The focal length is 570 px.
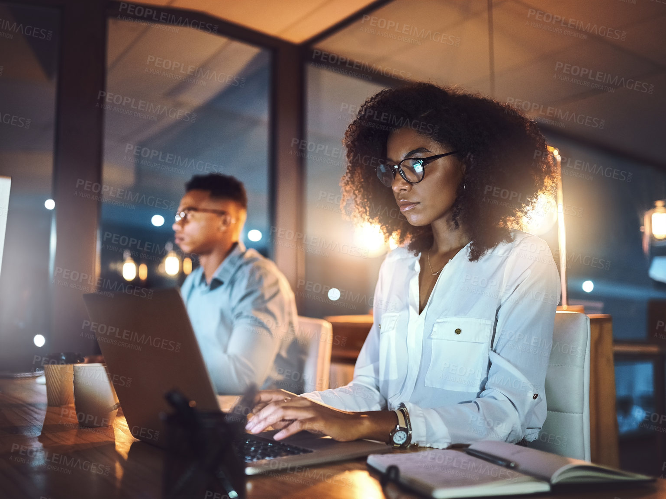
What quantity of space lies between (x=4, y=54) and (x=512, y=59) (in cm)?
304

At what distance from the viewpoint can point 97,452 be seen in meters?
1.01

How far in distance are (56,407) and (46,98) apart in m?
2.45

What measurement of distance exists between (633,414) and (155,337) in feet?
10.4

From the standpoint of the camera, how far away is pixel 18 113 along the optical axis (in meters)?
3.28

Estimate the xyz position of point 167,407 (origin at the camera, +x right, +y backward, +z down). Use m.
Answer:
(-0.28, -0.96, 0.27)

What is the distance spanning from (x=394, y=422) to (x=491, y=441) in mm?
232

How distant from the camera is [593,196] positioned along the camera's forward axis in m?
3.39

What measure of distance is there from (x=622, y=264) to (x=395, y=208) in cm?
181

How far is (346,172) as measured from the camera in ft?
7.38

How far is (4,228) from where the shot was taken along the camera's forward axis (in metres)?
1.29

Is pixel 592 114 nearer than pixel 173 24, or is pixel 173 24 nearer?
pixel 592 114

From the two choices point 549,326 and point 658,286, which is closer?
point 549,326

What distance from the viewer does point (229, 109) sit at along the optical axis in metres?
4.14

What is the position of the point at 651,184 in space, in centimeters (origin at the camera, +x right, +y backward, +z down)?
(174, -314, -35)

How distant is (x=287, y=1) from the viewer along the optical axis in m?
3.79

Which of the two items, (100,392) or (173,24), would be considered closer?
(100,392)

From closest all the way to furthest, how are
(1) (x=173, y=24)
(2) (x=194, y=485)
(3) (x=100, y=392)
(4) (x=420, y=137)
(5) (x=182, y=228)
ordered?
(2) (x=194, y=485), (3) (x=100, y=392), (4) (x=420, y=137), (5) (x=182, y=228), (1) (x=173, y=24)

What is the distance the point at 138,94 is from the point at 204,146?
56 cm

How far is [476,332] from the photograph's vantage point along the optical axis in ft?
4.95

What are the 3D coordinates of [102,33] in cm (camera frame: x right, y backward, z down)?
(-143, -347, -134)

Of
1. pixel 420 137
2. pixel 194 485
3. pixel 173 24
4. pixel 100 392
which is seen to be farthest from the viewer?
pixel 173 24

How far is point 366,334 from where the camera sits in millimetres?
3250
